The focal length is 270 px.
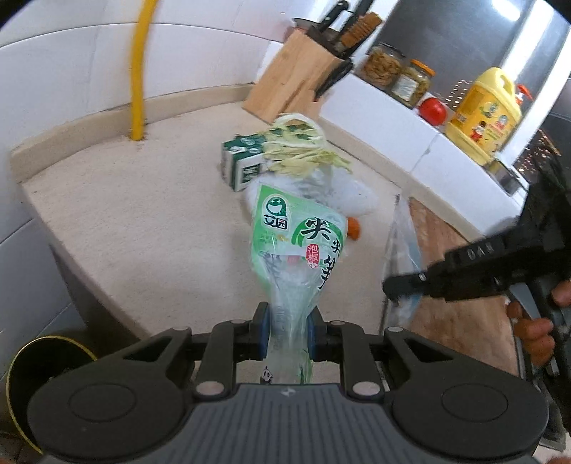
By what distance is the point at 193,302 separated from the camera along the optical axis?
208 millimetres

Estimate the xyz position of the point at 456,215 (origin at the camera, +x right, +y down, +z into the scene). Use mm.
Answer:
(414, -75, 555)

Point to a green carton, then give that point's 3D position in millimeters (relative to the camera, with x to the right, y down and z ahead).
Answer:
(241,164), at (-52, -92, 291)

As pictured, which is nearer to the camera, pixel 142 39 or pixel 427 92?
pixel 142 39

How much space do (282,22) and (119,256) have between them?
2.063 feet

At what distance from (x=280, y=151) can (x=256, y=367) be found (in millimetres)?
237

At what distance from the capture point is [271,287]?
137 mm

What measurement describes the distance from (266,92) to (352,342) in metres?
0.539

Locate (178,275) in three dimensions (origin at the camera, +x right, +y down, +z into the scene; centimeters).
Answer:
(-9.5, 2.5, 21.9)

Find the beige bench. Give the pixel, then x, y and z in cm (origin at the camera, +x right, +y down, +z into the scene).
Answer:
(143, 200), at (-15.5, -4.9, 25.6)

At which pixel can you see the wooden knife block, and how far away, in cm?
(296,77), 43.9 cm

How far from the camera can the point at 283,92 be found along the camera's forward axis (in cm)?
46.9

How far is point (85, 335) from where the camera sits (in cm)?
48.4

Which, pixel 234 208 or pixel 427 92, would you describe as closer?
pixel 234 208

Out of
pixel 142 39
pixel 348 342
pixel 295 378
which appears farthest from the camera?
pixel 142 39

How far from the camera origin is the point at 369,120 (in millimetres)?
542

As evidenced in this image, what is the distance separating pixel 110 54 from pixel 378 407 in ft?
1.339

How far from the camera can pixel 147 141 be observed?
326 mm

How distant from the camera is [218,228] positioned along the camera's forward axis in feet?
0.903

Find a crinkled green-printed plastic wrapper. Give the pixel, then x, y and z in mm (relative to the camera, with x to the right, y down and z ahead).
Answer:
[300, 246], at (8, 0, 152)

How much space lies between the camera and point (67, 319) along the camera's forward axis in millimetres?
406
